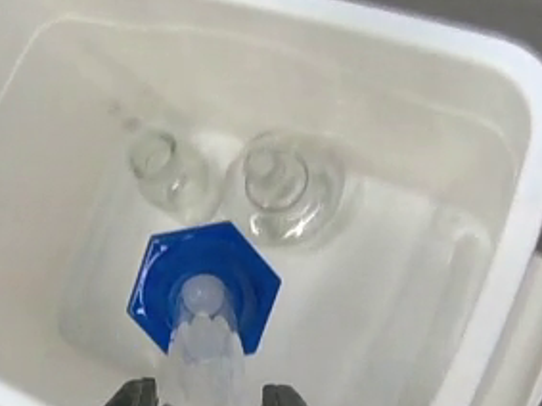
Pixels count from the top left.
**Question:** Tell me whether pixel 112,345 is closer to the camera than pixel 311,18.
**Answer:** No.

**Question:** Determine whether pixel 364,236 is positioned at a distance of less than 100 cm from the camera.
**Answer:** Yes.

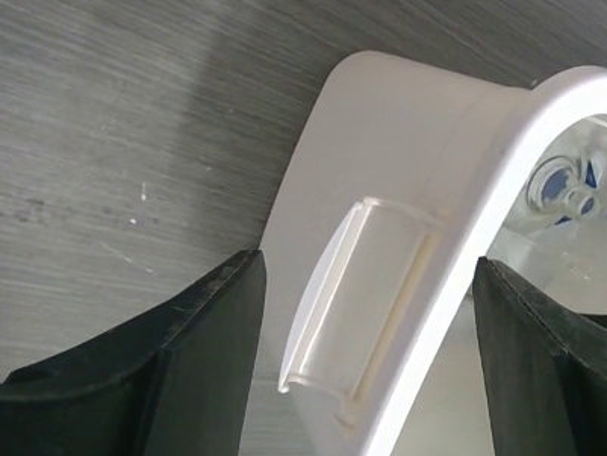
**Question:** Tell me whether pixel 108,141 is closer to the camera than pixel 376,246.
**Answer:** No.

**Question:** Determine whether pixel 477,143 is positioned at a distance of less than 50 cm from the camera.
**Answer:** Yes.

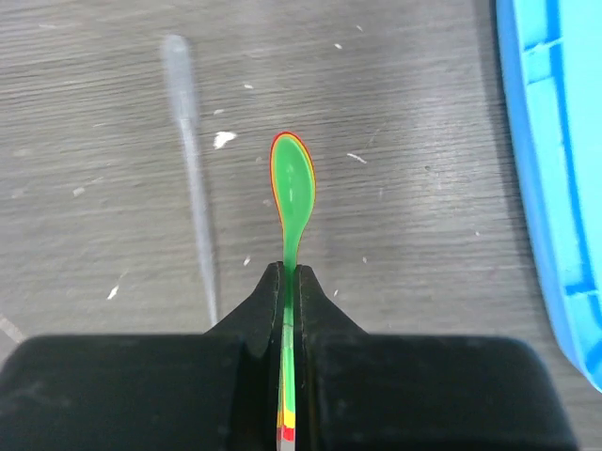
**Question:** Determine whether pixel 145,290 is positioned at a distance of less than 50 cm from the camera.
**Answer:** Yes.

